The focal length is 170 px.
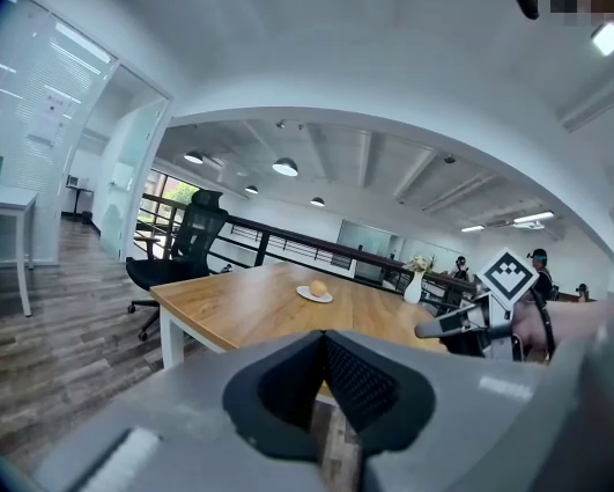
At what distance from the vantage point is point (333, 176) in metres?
6.325

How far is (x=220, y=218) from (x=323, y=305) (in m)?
1.139

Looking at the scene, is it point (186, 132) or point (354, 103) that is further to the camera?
point (186, 132)

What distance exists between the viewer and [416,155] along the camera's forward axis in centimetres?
350.4

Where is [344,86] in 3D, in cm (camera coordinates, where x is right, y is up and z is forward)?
(33.6, 152.1, 127.5)

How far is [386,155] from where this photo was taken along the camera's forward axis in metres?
4.036

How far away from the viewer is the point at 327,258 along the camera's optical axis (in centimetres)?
698.2

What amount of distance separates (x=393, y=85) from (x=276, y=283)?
6.423 ft

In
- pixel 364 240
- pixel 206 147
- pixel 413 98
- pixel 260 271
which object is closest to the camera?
pixel 260 271

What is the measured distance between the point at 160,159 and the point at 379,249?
26.992 ft

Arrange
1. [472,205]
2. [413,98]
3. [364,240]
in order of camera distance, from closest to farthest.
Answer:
[413,98]
[472,205]
[364,240]

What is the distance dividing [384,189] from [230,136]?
565.3 centimetres

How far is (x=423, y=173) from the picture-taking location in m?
3.945

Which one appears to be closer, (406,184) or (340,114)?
(340,114)

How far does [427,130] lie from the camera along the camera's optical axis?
109.6 cm

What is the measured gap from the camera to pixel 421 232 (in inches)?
236.80

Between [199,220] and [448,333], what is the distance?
66.42 inches

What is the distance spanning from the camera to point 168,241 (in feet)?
6.028

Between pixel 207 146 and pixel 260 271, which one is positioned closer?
pixel 260 271

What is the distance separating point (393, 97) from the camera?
3.797 ft

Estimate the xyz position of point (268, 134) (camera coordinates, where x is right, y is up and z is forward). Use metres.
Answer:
(-1.096, 3.098, 4.324)

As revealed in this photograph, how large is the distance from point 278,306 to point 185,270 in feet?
3.050

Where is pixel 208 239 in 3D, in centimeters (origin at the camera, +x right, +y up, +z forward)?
(-80.4, 5.3, 132.9)
